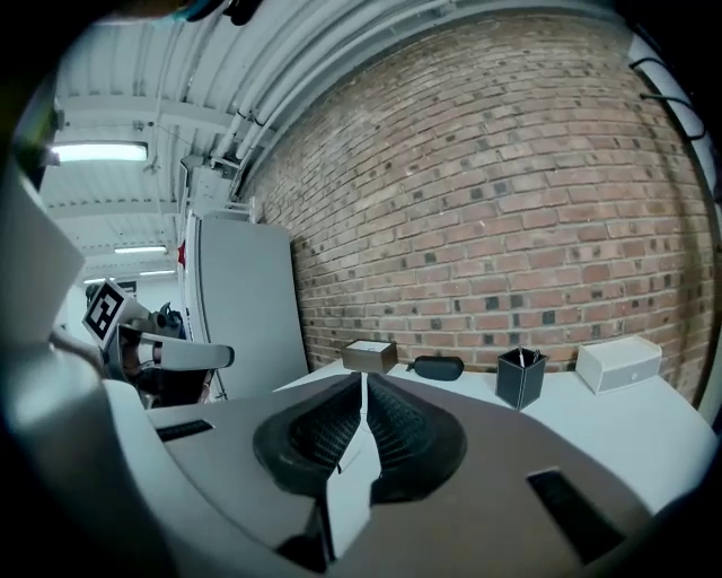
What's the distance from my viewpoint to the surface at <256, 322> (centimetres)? about 75.8 centimetres
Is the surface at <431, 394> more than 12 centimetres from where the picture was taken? no
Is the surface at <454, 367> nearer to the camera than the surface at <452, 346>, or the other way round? the surface at <454, 367>
